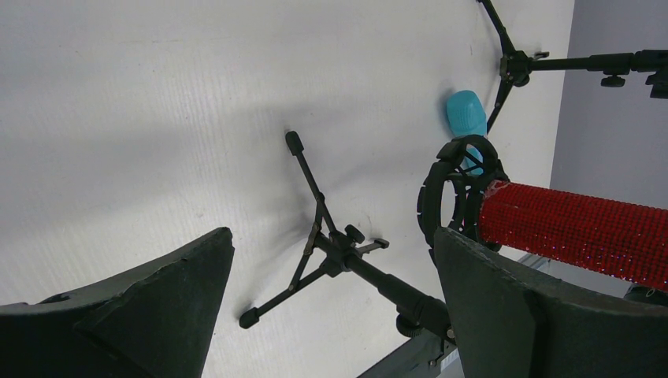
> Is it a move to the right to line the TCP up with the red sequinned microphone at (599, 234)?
Yes
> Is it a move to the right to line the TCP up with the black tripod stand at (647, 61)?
Yes
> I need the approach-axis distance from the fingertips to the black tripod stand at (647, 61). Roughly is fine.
Approximately 26 centimetres.
